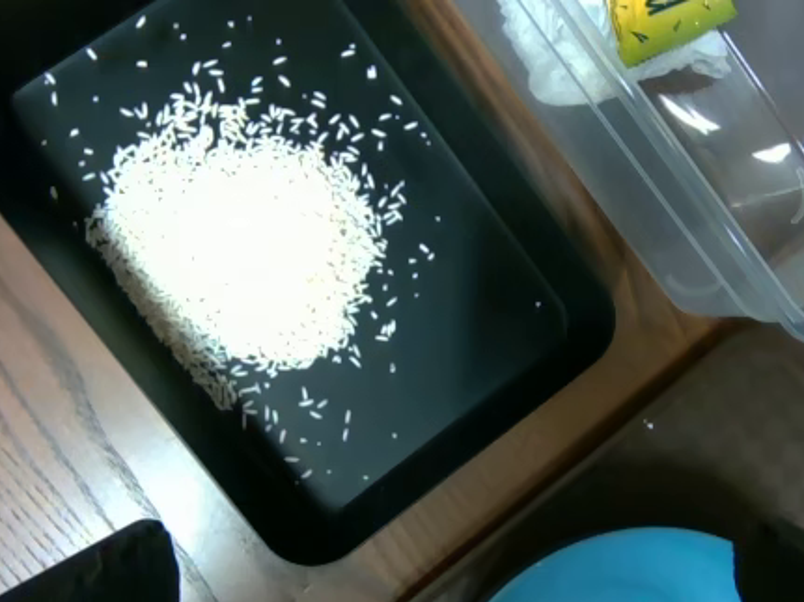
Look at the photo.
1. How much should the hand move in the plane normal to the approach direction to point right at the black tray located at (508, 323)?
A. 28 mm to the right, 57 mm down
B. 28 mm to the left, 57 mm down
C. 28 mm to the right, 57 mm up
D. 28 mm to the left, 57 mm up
A.
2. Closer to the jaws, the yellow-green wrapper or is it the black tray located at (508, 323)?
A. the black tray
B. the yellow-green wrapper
A.
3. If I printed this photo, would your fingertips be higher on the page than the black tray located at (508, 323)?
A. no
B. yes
A.
